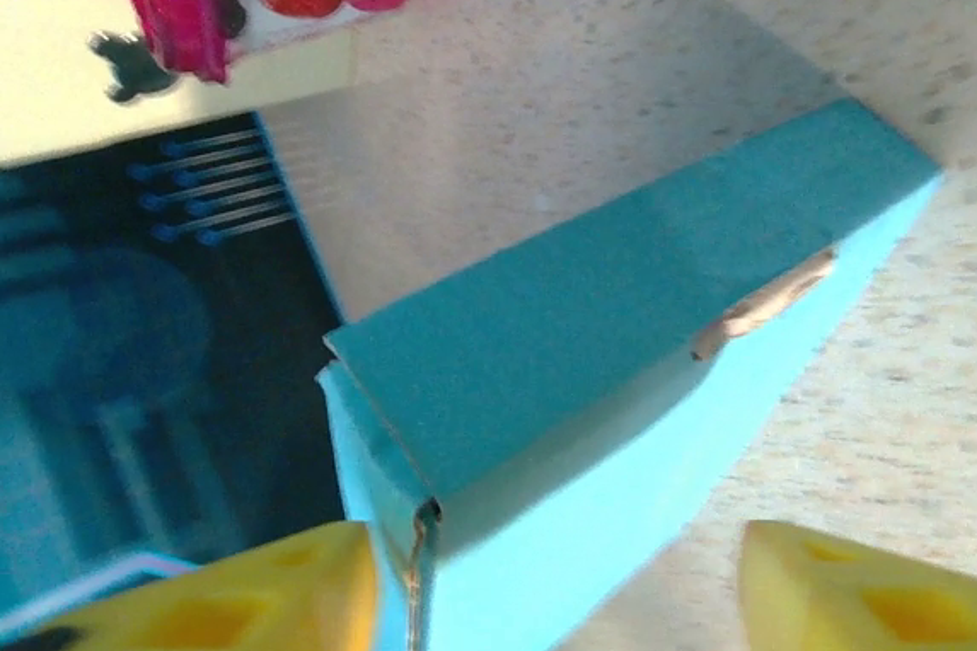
hand lined up w/ the blue carton seen at (536, 428) to within 0.04 metres? (yes/no)
Answer:
Yes
